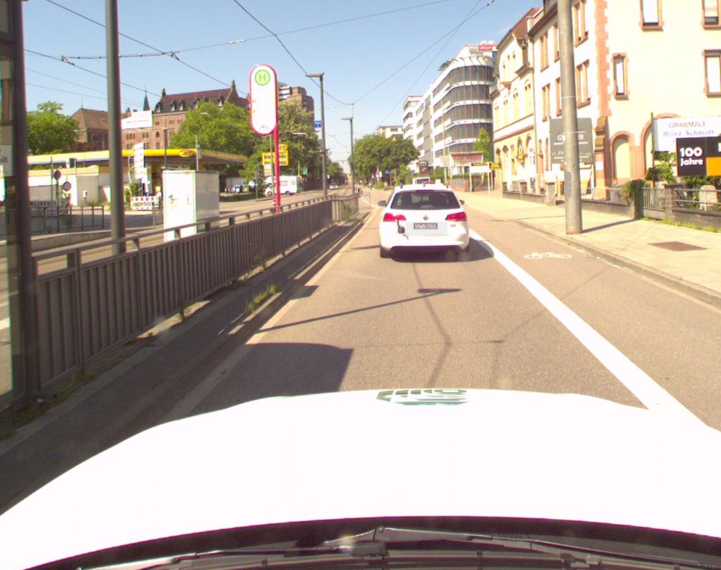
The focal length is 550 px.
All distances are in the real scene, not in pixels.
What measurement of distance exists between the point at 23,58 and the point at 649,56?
27.5 metres

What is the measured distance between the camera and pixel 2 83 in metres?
3.44

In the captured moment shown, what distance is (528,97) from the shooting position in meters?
38.1

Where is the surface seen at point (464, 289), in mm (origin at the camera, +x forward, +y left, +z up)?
(7572, -1457, -37)

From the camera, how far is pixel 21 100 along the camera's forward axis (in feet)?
11.5

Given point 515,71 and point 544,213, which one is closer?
point 544,213

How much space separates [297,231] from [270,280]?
13.3ft

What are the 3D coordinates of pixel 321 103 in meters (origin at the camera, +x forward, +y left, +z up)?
(16.23, 1.13, 5.38)

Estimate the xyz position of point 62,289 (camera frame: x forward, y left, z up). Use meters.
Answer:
(4.12, 2.02, 0.01)

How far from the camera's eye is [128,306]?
4937 millimetres

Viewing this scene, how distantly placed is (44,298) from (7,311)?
299mm

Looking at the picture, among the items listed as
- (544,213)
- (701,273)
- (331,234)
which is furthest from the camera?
(544,213)

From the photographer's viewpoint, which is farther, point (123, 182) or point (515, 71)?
point (515, 71)

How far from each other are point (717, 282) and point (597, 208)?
12900 millimetres

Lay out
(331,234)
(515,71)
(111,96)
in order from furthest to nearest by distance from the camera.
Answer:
1. (515,71)
2. (331,234)
3. (111,96)

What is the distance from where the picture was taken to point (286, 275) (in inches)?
329

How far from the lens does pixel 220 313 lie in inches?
240

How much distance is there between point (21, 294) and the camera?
369 cm

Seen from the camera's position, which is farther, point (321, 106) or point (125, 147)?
point (321, 106)

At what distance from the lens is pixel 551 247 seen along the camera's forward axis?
1128 cm

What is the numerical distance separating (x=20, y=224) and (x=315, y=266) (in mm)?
6152

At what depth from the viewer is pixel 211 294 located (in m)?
6.96

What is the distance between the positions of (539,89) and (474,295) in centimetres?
3282
